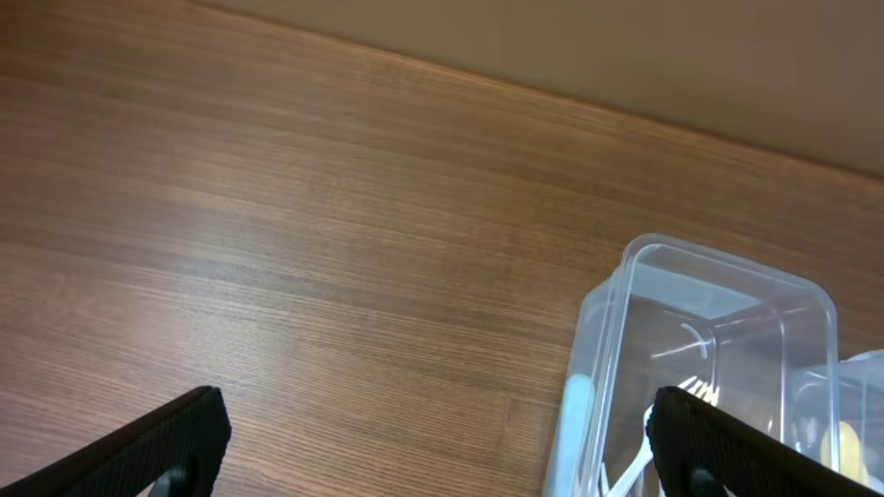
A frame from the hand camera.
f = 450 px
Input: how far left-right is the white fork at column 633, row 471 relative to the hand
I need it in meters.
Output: Right 0.139 meters.
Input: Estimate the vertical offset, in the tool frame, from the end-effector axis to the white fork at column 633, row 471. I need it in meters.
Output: Down 0.216 meters.
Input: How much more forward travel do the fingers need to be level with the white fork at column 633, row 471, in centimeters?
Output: 15.0 centimeters.
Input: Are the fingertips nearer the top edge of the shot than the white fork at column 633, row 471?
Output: Yes.
